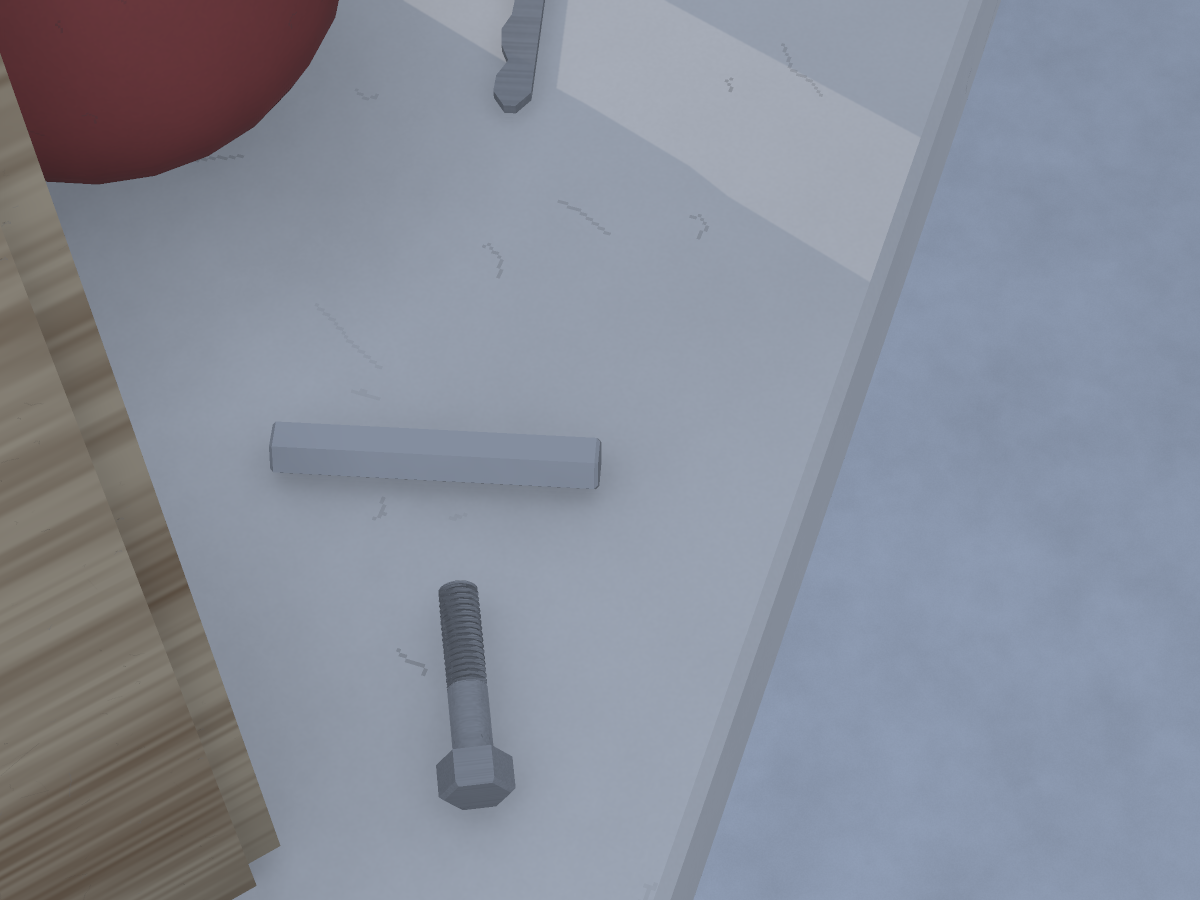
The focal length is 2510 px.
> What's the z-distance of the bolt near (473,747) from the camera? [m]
0.35
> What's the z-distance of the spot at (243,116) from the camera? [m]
0.39
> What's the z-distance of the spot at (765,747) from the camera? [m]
1.37
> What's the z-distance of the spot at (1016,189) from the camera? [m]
1.56
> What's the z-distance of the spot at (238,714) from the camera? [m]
0.36
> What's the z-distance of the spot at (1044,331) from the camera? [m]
1.51
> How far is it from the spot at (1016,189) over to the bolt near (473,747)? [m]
1.26
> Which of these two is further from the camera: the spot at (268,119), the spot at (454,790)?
spot at (268,119)
